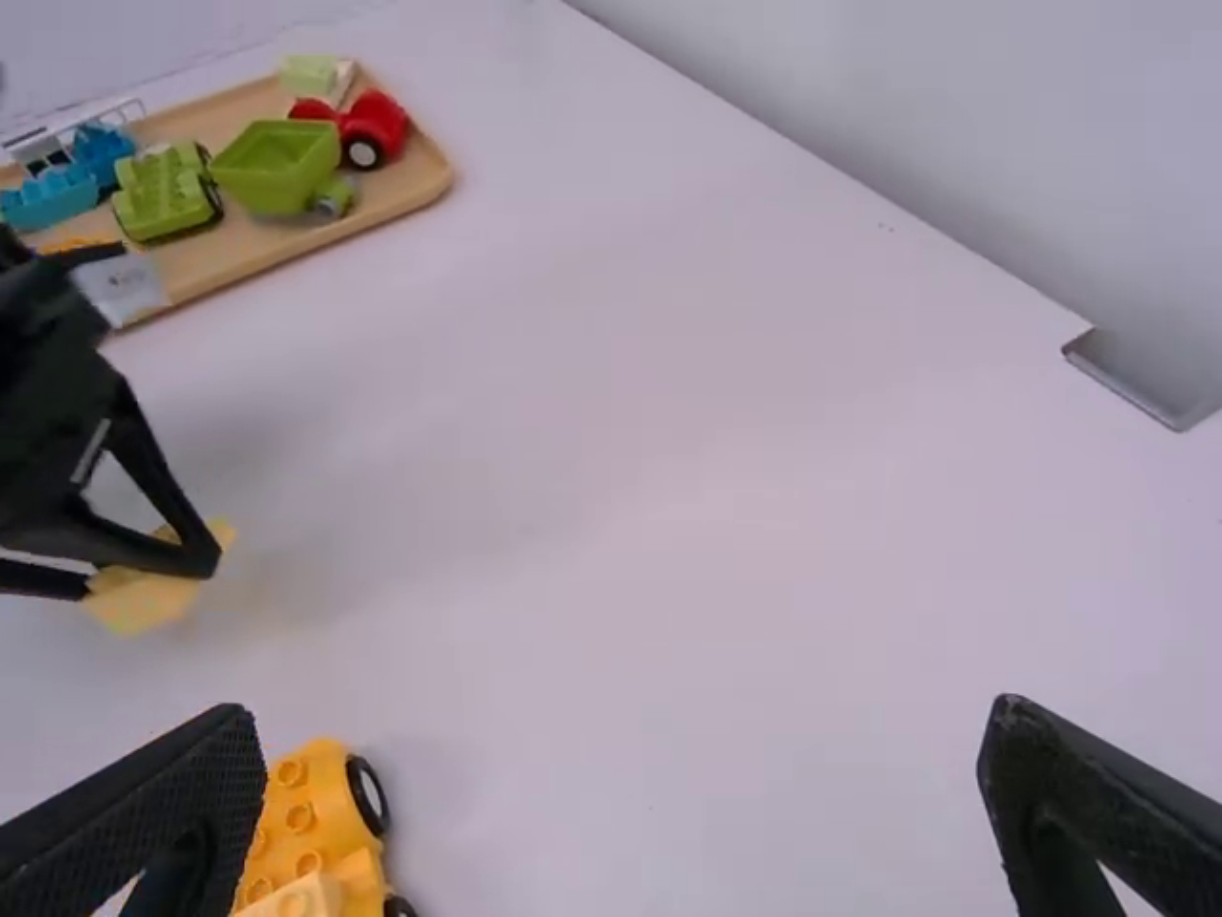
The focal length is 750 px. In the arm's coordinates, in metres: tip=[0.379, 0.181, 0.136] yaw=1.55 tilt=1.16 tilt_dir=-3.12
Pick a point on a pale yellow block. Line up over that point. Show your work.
Pale yellow block: pixel (128, 600)
Going straight down, the gripper lands: below the image
Offset right in the image: about -0.199 m
Offset up in the image: about 0.108 m
Image right, in the arm's axes = (cos(yaw), sin(yaw)) = (cos(1.55), sin(1.55)) = (0.021, 1.000)
Image up, in the arm's axes = (-sin(yaw), cos(yaw)) = (-1.000, 0.021)
Move = offset right * image right + offset up * image up = -0.199 * (0.021, 1.000) + 0.108 * (-1.000, 0.021) = (-0.112, -0.197) m
Target = tip + move = (0.379, 0.181) + (-0.112, -0.197) = (0.267, -0.016) m
Length of the move = sqrt((-0.112)^2 + (-0.197)^2) = 0.227 m
Lined up before moving (within 0.02 m)? 0.227 >= 0.02, so no
